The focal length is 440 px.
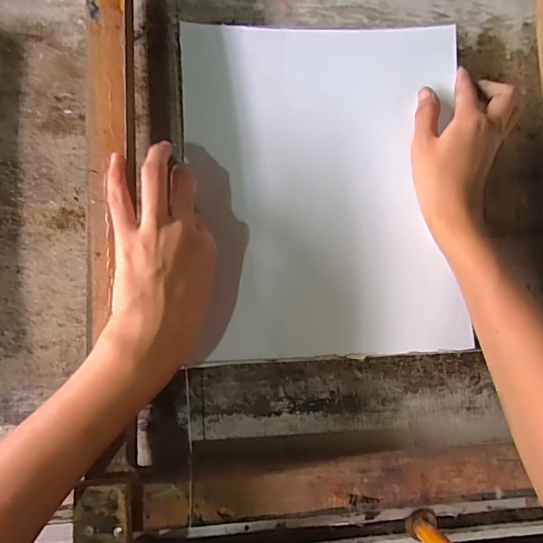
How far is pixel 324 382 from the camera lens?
35.2cm

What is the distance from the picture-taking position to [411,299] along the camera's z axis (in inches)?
13.80

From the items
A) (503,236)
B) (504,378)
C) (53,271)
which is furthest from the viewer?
(503,236)

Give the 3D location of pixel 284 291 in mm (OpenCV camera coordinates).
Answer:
(10, 16, 346)

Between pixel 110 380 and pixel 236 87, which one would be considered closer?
pixel 110 380

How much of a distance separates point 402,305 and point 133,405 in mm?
212

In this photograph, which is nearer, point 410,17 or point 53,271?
point 53,271

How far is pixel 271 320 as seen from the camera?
342mm

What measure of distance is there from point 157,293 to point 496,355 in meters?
0.23

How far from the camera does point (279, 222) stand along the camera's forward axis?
350 millimetres

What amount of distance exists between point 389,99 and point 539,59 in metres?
0.15

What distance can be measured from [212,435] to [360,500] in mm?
116

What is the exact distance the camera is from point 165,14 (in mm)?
374

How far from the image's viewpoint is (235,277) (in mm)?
346

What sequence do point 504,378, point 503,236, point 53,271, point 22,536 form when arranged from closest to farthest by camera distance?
point 22,536
point 504,378
point 53,271
point 503,236

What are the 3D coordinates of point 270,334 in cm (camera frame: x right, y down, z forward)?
(-0.1, 4.9, 34.0)

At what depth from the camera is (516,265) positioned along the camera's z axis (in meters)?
0.38

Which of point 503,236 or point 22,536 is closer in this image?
point 22,536

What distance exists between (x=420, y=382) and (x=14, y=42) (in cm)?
42.7

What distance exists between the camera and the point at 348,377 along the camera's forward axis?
1.165 feet

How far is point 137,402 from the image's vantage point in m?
0.26

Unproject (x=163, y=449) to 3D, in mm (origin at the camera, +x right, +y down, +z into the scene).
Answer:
(-81, 133, 326)

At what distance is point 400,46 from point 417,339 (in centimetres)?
24.1
